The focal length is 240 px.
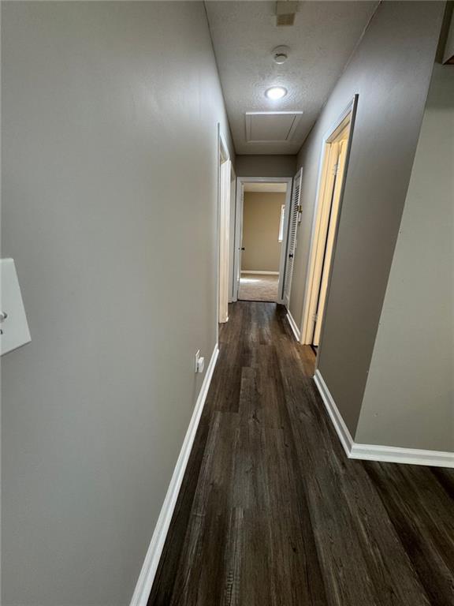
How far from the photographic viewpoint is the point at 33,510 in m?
0.39

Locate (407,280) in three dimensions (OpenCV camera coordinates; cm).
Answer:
(88, -11, 115)

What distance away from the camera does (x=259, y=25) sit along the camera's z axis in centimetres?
144

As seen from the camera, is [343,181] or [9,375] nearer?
[9,375]

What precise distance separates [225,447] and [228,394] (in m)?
0.51

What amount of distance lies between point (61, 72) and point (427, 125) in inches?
51.3

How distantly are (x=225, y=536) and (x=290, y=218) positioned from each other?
394 centimetres

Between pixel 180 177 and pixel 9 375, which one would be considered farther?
pixel 180 177

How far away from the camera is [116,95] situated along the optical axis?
0.54 metres

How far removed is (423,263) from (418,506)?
119 cm

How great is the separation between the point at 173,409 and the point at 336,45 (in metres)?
2.45

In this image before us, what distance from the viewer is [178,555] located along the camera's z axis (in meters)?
0.96

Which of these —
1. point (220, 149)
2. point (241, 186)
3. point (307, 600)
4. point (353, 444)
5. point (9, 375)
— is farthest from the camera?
point (241, 186)

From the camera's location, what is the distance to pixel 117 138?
554mm

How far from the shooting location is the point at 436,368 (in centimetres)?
125

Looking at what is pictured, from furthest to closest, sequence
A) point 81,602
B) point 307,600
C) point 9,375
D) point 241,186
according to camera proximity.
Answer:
point 241,186 → point 307,600 → point 81,602 → point 9,375

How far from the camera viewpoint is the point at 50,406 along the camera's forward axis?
0.41 m

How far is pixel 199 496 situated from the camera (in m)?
1.17

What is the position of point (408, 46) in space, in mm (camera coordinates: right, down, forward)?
(817, -1154, 1064)

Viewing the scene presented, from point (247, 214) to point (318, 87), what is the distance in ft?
16.5

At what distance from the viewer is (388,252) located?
3.83ft

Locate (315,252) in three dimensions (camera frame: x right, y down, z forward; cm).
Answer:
(95, -54, 254)

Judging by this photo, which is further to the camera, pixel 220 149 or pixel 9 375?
pixel 220 149
